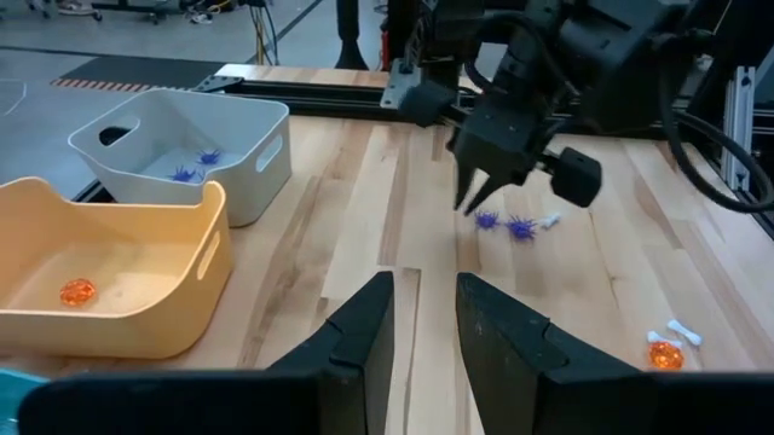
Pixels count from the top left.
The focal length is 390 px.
Does the small white bone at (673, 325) lie to the left of the gripper? no
So in this frame, is the gripper off to the left or the right of the purple spider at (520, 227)? left
Does the orange bin at (149, 251) lie more than 160mm away from the gripper's fingertips in a direct line? yes
in the picture, is the small white bone down or up relative to the purple spider? down
